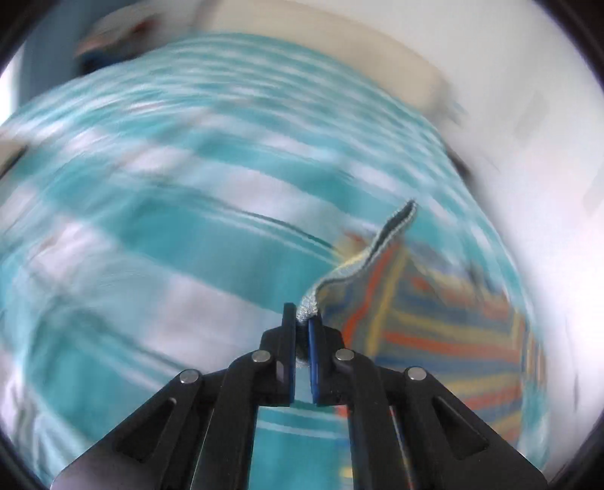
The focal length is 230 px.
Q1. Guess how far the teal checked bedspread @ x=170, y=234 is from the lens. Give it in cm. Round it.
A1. 20 centimeters

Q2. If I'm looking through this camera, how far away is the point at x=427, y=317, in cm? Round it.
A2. 25 centimeters

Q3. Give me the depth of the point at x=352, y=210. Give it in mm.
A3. 322 millimeters

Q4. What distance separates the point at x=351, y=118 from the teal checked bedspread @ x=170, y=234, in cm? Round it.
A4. 77 centimeters

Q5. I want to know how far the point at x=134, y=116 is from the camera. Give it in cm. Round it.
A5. 31 centimeters

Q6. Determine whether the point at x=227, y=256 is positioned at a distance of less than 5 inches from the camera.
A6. no

